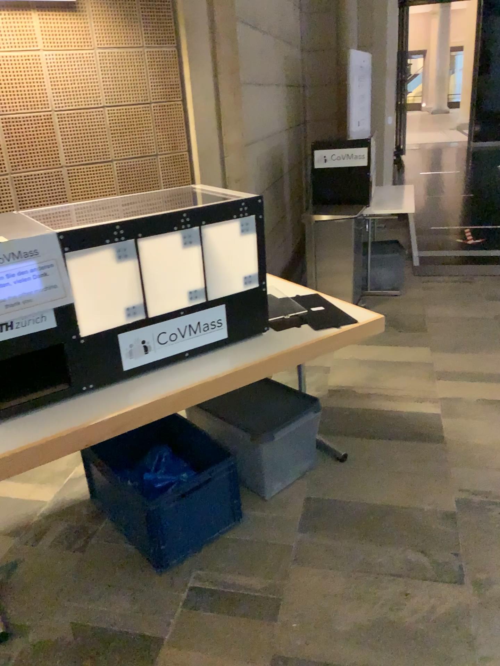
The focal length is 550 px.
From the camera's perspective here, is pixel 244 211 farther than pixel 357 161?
No

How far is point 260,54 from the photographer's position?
4309 millimetres

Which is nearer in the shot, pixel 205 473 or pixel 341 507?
pixel 205 473

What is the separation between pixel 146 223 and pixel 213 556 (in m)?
1.24

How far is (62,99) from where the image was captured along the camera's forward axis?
2.57 meters

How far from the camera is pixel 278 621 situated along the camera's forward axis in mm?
1787

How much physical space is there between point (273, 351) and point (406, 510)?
88 centimetres

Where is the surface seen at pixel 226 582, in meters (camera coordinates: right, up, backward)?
(-0.08, -0.90, -1.94)

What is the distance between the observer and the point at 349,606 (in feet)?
5.95

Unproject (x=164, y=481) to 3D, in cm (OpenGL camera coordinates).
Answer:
(-31, -57, -204)

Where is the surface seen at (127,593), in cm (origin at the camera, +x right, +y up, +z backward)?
(-42, -93, -194)

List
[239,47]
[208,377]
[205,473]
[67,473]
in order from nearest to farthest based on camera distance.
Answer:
[208,377] → [205,473] → [67,473] → [239,47]

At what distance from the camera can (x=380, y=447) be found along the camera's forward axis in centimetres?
262

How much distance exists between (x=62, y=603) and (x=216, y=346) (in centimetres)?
103

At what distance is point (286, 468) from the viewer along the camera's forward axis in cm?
239

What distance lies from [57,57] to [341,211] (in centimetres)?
247

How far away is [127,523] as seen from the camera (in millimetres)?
2143

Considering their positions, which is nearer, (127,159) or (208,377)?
(208,377)

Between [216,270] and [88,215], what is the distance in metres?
0.45

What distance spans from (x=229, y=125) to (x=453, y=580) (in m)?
2.45

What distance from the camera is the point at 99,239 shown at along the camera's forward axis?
164 centimetres

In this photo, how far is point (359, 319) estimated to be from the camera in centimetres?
214

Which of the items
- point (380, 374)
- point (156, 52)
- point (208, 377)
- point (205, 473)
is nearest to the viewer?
point (208, 377)
